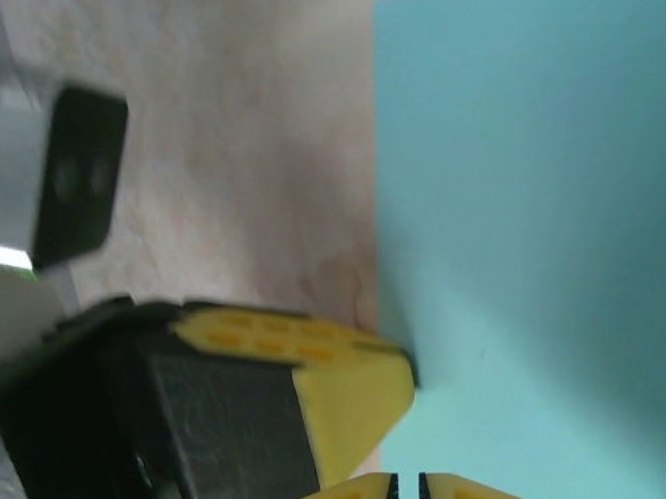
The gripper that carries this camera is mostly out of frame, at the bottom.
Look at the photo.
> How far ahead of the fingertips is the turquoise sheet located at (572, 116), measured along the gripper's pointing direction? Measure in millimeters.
37
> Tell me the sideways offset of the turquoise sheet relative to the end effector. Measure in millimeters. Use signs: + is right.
31
